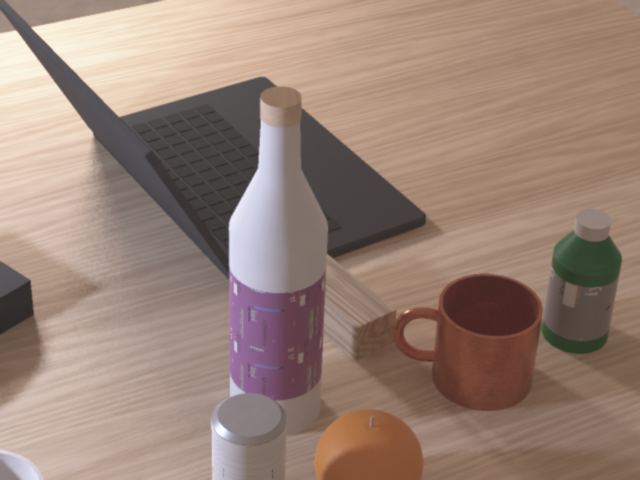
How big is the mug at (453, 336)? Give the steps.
Physical size ≈ 12.1 cm
Endpoints: (393, 328), (536, 349)
Size in pixels = √((536 − 393)² + (349 − 328)²) = 145 px
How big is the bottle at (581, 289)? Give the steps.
Physical size ≈ 13.3 cm
Endpoints: (571, 352), (595, 209)
Size in pixels = √((595 − 571)² + (352 − 209)²) = 145 px
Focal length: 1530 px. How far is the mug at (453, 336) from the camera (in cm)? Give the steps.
Distance from the camera = focal length × physical size / size in pixels = 1530 × 12.1 / 145 = 127.7 cm
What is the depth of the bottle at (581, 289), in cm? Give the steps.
Distance from the camera = focal length × physical size / size in pixels = 1530 × 13.3 / 145 = 140.3 cm
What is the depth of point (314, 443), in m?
1.249
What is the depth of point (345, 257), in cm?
145.6
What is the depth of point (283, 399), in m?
1.231
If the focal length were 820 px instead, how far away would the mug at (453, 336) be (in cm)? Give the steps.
Distance from the camera = focal length × physical size / size in pixels = 820 × 12.1 / 145 = 68.4 cm
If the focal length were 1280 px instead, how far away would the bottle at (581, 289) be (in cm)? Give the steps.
Distance from the camera = focal length × physical size / size in pixels = 1280 × 13.3 / 145 = 117.4 cm
